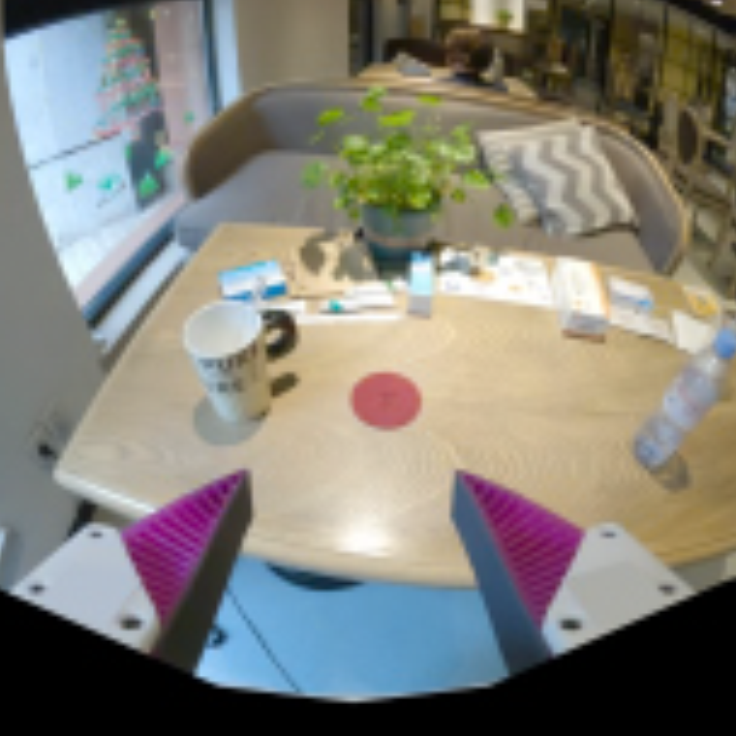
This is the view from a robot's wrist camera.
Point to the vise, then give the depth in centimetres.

vise not found

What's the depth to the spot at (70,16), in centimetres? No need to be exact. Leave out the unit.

62

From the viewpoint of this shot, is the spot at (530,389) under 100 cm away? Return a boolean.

true

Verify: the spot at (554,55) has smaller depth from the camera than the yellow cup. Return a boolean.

not found

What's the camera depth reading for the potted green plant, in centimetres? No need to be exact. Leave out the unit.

61

